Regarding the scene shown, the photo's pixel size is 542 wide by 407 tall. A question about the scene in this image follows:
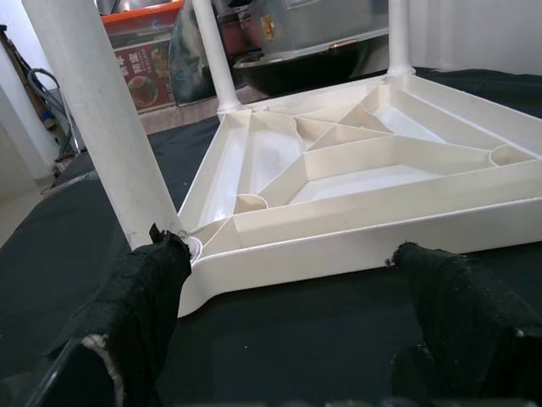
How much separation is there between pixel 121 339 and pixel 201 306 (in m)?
0.16

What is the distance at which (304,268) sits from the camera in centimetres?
21.1

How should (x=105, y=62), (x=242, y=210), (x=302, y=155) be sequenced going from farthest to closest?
(x=302, y=155) → (x=242, y=210) → (x=105, y=62)

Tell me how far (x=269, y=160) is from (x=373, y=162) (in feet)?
0.42

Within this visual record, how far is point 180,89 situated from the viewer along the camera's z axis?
101.0 cm

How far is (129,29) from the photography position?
0.94m

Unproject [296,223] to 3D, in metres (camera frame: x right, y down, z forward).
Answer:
(0.015, 0.013, 0.241)

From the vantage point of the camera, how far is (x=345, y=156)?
0.33 metres

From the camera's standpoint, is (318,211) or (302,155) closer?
(318,211)

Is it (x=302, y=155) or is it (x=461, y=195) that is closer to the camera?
(x=461, y=195)

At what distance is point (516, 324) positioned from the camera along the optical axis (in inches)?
2.41

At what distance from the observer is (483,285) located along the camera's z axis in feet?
0.23

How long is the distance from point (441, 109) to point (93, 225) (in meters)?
0.40

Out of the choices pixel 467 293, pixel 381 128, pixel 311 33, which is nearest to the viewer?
pixel 467 293

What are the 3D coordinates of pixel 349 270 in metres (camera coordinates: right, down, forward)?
(0.045, 0.041, 0.213)

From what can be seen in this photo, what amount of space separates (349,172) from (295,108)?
0.27 m

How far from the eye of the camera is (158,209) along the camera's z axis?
7.07 inches

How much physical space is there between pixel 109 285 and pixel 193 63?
103.9cm

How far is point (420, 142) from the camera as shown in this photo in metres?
0.30

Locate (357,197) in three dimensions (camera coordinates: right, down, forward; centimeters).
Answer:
(5.4, -0.5, 23.0)

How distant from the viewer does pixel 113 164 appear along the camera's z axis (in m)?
0.17

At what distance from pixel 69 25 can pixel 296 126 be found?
1.122 ft

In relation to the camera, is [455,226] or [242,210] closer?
[455,226]
